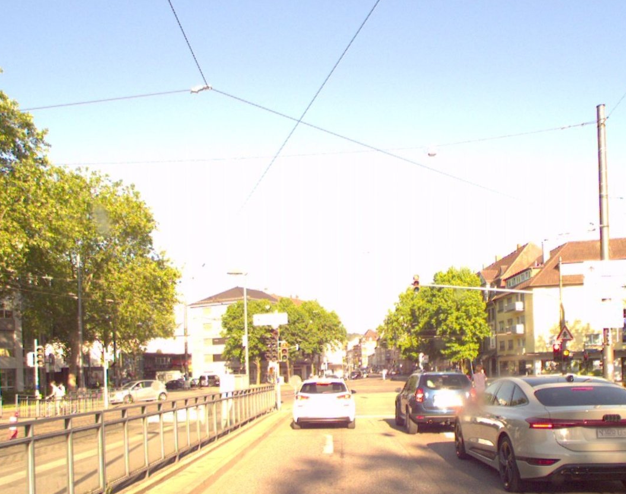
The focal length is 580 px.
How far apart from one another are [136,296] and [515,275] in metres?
48.1

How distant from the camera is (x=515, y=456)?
21.7ft

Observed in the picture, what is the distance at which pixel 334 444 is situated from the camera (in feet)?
39.9

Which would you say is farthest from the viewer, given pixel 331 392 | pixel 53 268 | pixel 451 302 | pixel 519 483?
pixel 451 302

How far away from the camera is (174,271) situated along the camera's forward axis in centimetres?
5705

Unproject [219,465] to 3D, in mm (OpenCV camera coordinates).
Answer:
(-1487, 3387, 8640)

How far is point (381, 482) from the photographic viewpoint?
7637mm

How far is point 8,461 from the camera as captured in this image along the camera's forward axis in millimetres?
11507

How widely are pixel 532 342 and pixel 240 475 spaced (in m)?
64.6

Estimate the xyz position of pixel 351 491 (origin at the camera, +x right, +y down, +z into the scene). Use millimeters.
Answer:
(494, 3081, 6954)

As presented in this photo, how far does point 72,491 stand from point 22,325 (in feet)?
187

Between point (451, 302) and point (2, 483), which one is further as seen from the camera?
point (451, 302)

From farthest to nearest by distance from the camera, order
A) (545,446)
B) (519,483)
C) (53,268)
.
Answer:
(53,268) > (519,483) > (545,446)

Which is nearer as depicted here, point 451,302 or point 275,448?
point 275,448

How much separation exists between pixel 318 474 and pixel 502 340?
74720 millimetres

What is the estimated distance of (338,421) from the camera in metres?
15.7

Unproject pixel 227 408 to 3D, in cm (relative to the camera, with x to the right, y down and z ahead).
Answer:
(-199, 367, 1293)

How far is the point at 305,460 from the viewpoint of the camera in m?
9.84

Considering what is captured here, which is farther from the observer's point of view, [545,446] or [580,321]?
[580,321]

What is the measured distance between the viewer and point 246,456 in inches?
415

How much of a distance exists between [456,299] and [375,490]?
6829 centimetres

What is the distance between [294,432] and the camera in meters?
15.1

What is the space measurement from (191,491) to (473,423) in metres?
4.58
